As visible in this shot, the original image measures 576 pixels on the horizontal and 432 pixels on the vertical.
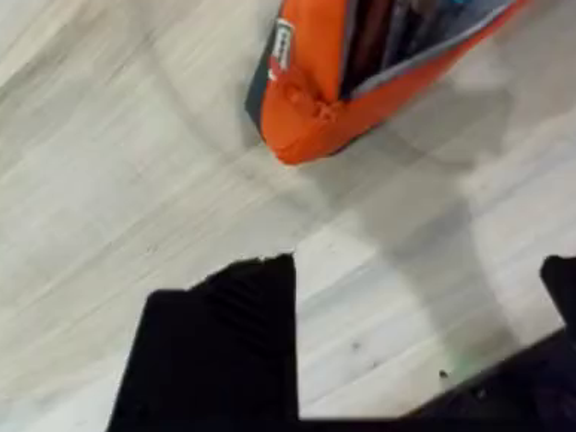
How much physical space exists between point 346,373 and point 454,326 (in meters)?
0.10

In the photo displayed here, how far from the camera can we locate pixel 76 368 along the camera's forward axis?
49.2 cm

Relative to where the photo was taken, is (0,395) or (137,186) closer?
(137,186)

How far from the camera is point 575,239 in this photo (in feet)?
1.39

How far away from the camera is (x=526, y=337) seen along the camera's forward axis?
18.07 inches

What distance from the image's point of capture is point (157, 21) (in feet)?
1.24

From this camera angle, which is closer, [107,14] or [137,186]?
[107,14]

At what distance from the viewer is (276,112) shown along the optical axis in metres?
0.35

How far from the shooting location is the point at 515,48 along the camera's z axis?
0.37 m

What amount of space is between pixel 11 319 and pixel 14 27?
0.24m

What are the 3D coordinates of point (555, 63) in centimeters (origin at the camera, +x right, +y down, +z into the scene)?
(18.7, -10.6, 37.6)

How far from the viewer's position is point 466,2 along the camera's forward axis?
0.33 metres

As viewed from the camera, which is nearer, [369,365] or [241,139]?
[241,139]

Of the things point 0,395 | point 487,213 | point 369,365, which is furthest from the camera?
point 0,395

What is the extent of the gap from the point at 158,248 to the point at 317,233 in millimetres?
131

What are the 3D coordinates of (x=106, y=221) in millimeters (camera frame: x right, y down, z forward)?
(-145, 4, 437)

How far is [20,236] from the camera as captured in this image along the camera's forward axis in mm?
445

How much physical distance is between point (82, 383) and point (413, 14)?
417mm

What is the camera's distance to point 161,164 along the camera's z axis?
41.7 cm

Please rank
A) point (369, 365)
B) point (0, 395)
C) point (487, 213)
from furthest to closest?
point (0, 395), point (369, 365), point (487, 213)

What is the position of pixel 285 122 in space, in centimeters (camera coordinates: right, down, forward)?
(-0.2, -5.8, 33.7)

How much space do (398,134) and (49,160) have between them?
265 millimetres

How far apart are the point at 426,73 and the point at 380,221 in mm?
149
